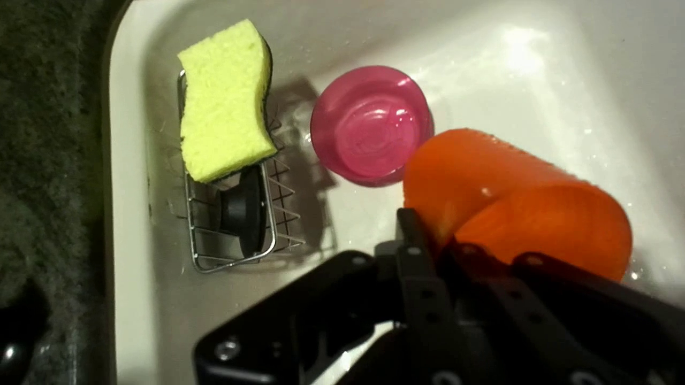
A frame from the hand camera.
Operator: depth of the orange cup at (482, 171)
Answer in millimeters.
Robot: Approx. 147 mm.
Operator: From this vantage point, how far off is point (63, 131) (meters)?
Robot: Approx. 0.264 m.
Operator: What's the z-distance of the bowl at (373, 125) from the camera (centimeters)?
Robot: Approx. 43.0 cm.
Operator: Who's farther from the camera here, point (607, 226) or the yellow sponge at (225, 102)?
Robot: The yellow sponge at (225, 102).
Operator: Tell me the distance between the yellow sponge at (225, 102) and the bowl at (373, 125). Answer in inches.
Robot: Approx. 7.2 in.
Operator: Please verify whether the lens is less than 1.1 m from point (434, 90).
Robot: Yes.
